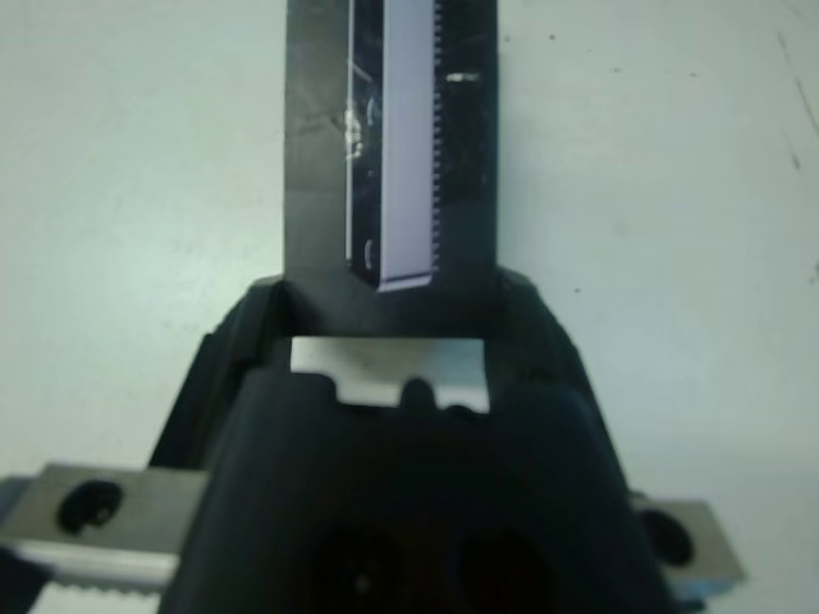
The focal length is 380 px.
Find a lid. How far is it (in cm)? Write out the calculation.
Position in the image: (389, 140)
Endpoints: (286, 168), (495, 168)
Size in pixels = 495 - 286 = 209 px
True size ≈ 5.4 cm
Depth = focal length × true size / size in pixels = 380 × 5.4 / 209 = 9.8 cm
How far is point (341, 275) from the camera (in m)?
0.097
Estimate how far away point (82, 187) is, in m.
0.143
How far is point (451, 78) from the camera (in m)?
0.095
